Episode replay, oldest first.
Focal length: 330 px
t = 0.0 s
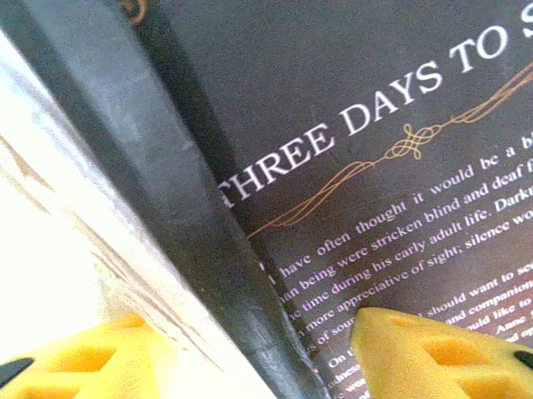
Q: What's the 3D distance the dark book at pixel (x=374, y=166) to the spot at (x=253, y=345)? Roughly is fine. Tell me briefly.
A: They're about 4 cm apart.
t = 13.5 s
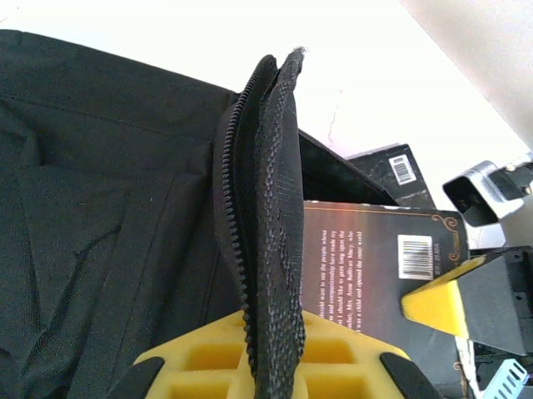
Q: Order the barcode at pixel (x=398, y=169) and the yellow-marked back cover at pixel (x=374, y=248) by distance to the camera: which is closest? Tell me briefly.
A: The yellow-marked back cover, by the look of it.
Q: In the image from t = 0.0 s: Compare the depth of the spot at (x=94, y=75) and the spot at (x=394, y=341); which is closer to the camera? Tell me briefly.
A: The spot at (x=94, y=75) is in front.
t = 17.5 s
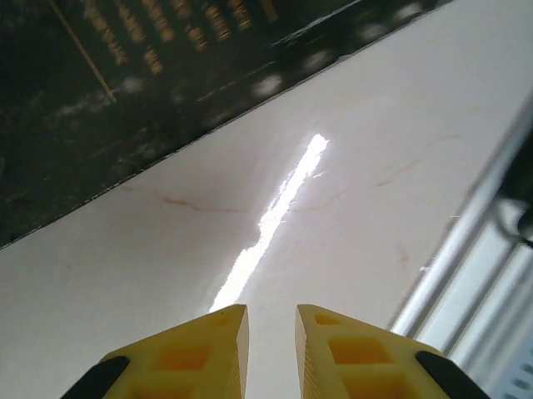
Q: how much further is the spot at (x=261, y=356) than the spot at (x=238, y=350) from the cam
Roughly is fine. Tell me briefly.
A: by 7 cm
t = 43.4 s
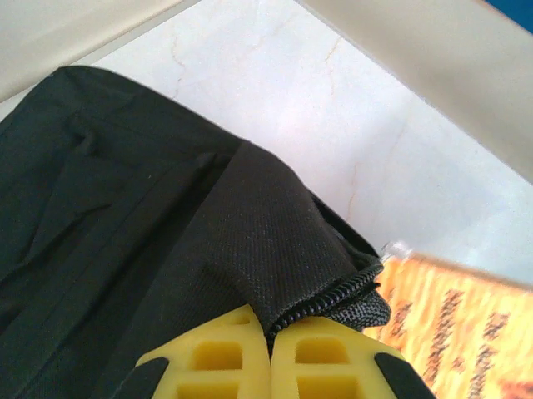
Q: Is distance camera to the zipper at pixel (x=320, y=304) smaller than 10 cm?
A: yep
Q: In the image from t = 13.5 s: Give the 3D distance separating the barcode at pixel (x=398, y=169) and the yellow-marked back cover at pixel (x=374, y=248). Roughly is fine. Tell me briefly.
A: 24 cm
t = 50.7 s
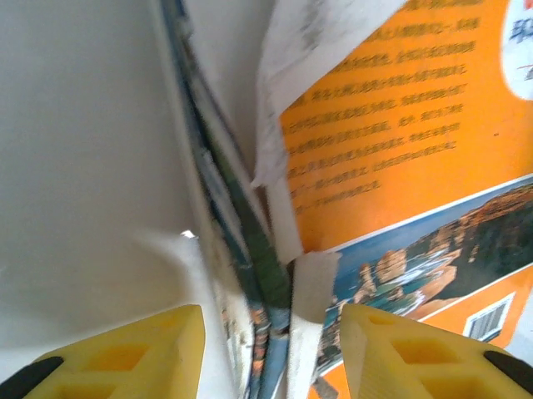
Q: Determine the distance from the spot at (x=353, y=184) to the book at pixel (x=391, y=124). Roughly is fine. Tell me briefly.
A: approx 2 cm
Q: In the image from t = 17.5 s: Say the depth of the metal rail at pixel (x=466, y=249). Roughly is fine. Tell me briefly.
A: Maybe 16 cm.
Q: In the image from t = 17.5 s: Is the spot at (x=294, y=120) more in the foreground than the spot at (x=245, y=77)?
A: nope
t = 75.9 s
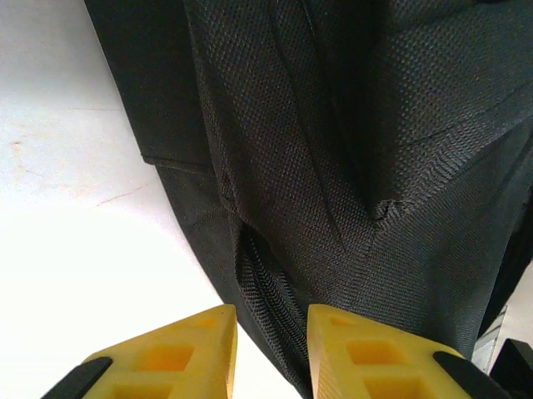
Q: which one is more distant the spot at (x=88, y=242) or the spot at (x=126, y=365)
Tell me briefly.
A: I think the spot at (x=88, y=242).
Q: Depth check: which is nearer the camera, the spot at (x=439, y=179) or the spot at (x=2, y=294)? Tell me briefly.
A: The nearer one is the spot at (x=439, y=179).
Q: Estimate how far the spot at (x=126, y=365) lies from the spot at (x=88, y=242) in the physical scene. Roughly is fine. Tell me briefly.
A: My estimate is 13 cm.
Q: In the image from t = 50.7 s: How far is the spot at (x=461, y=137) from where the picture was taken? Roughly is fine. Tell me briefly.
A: Somewhere near 10 cm.
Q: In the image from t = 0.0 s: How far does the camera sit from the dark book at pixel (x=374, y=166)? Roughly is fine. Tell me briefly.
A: That's 7 cm.
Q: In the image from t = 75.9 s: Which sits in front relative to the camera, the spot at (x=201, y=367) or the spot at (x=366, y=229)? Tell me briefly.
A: Pretty sure it's the spot at (x=201, y=367).
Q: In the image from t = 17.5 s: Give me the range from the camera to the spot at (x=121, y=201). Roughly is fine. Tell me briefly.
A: Its depth is about 11 cm.
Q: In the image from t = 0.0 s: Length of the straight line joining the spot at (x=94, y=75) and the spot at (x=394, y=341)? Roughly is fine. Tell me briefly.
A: It comes to 7 cm.
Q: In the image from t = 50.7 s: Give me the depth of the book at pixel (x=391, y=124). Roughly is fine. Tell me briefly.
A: Maybe 9 cm.
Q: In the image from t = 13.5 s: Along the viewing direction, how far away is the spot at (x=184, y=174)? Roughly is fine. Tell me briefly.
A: I'd estimate 36 cm.
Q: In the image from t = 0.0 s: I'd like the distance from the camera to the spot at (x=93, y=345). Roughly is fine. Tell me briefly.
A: 7 cm from the camera.
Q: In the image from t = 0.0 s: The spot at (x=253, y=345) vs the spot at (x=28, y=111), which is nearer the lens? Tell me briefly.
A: The spot at (x=28, y=111).
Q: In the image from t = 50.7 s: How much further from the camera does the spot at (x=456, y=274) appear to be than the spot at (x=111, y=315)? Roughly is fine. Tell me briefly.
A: It's 4 cm deeper.
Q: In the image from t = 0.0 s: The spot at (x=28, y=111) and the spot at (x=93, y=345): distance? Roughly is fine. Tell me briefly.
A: Around 5 cm.
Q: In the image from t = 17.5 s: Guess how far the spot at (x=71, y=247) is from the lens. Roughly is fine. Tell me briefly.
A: I'd estimate 11 cm.
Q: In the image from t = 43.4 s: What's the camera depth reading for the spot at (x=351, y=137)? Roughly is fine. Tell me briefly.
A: Close to 47 cm.
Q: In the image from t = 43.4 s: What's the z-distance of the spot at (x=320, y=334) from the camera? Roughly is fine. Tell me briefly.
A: 7 cm from the camera.
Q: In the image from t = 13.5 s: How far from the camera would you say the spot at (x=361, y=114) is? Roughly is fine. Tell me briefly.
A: That's 47 cm.
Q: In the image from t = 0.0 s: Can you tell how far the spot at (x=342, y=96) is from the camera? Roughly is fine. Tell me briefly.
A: Depth: 6 cm.
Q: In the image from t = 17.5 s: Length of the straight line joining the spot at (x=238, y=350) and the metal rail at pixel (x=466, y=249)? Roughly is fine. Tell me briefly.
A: Estimated: 13 cm.
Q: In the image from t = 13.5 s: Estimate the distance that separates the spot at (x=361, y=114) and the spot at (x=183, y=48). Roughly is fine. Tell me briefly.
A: roughly 26 cm
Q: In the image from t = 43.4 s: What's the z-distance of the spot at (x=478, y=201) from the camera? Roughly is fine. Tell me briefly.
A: Around 47 cm.
